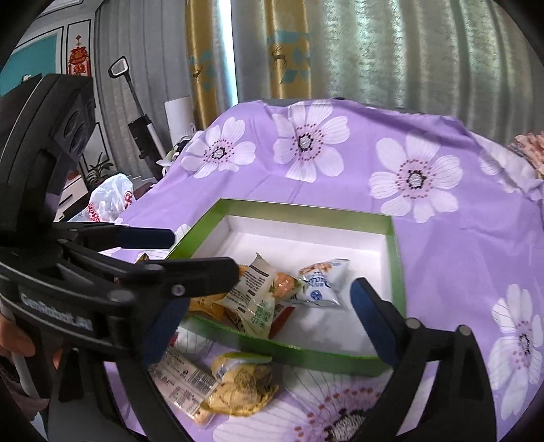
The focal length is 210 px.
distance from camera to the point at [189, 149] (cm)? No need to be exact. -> 62 centimeters.
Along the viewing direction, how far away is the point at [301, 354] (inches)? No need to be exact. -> 6 inches.
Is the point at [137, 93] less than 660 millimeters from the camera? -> No.
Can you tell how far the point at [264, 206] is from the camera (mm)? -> 321 millimeters.
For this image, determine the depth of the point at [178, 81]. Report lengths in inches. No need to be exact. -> 41 inches.
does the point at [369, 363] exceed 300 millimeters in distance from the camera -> No.
